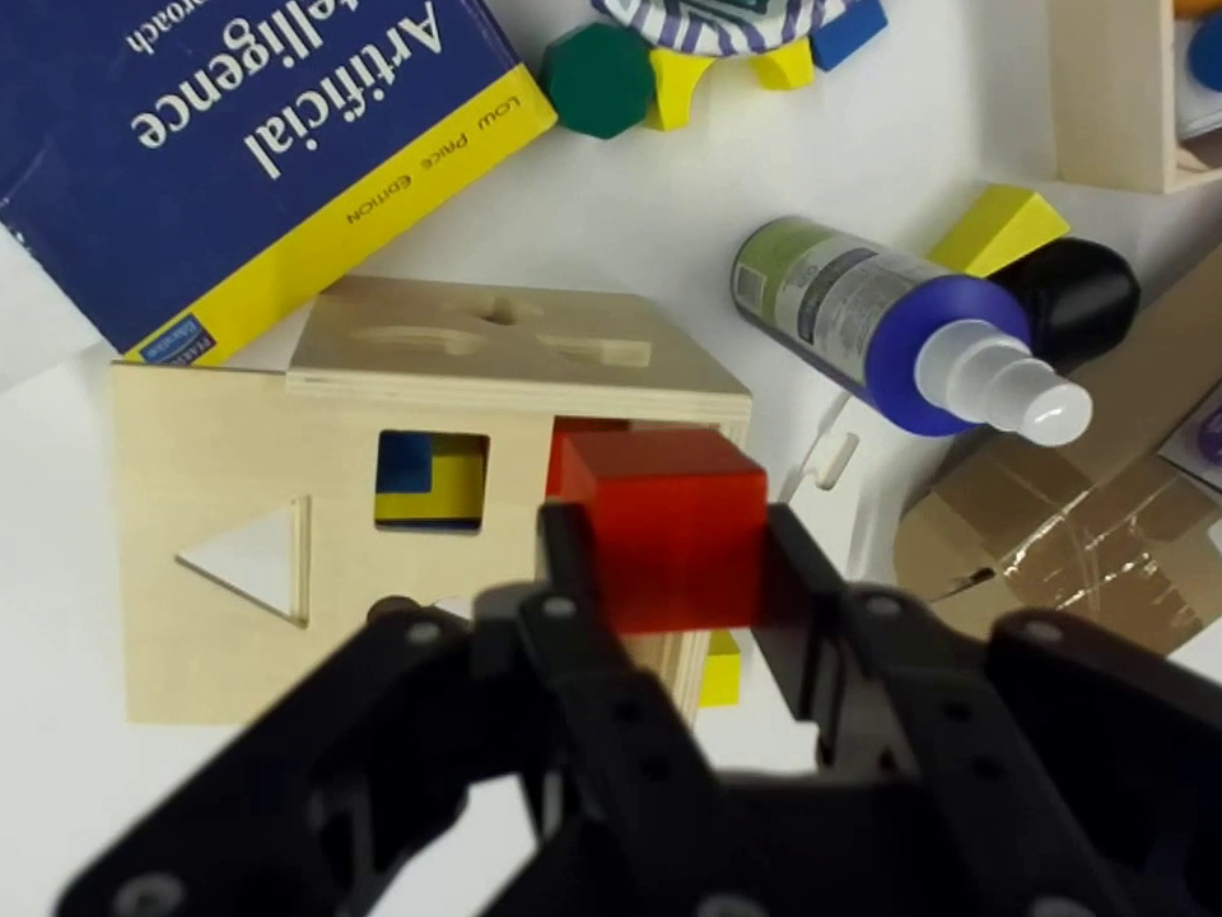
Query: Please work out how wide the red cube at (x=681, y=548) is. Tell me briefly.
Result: The physical width of the red cube at (x=681, y=548) comes out to 1.2 inches.
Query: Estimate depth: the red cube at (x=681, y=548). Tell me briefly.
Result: The z-distance from the camera to the red cube at (x=681, y=548) is 6.2 inches.
